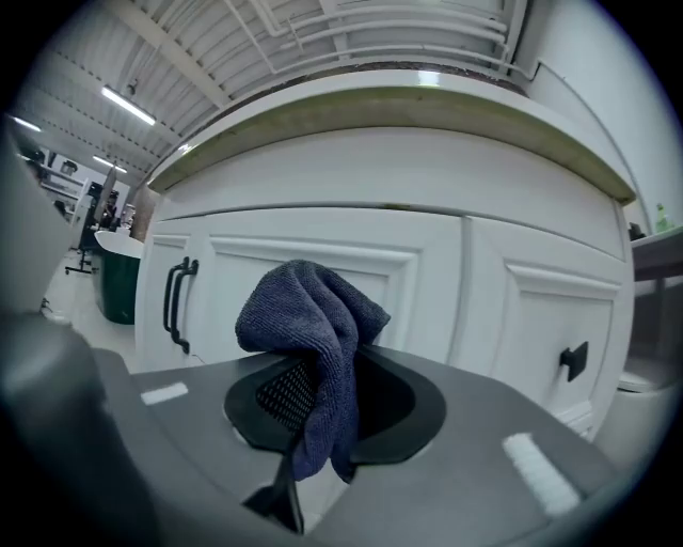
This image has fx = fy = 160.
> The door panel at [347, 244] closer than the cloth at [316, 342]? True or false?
false
